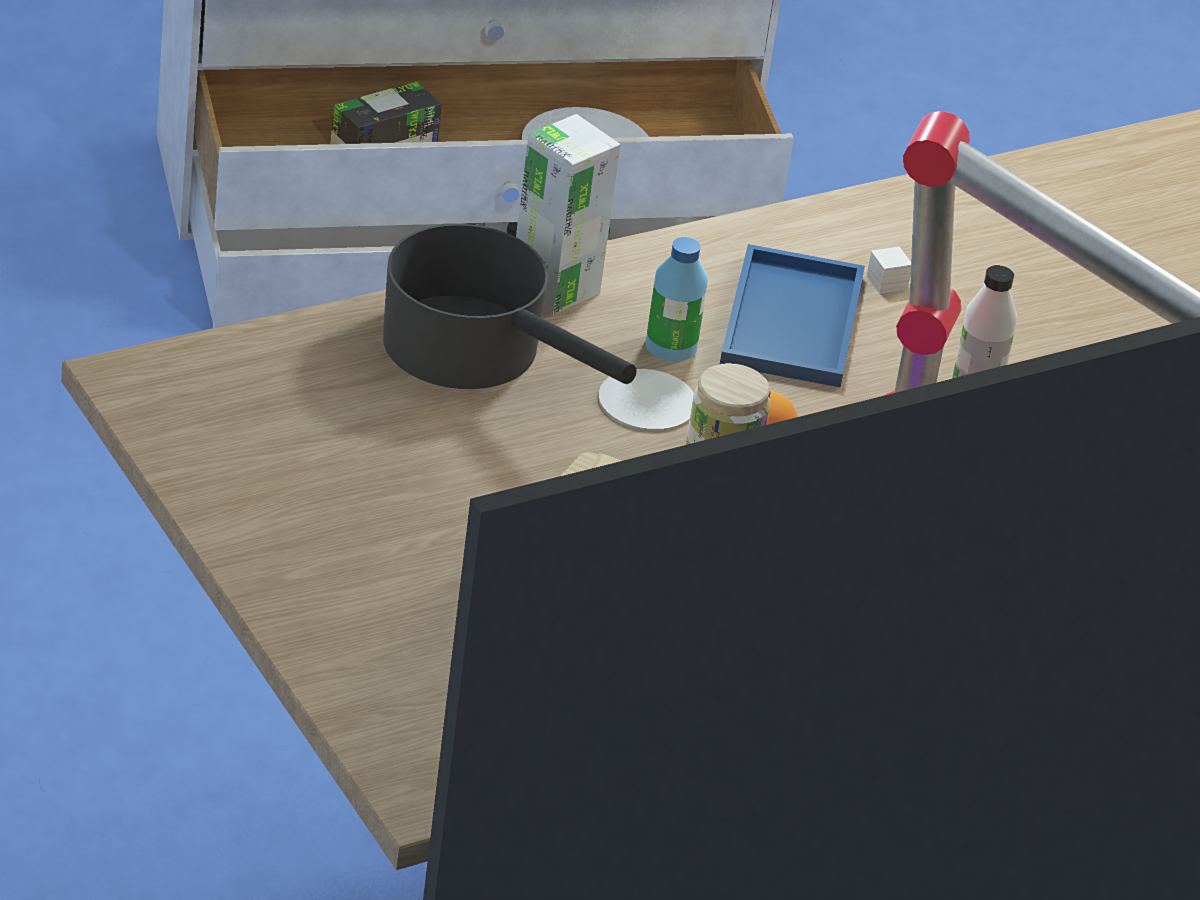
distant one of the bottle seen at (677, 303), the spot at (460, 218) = the spot at (460, 218)
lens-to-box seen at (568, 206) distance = 4.36 meters
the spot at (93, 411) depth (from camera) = 4.23 meters
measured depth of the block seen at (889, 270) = 4.53 meters
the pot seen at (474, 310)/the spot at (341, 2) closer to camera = the pot seen at (474, 310)
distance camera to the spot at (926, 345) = 4.24 meters
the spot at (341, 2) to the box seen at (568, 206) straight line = 1.41 meters
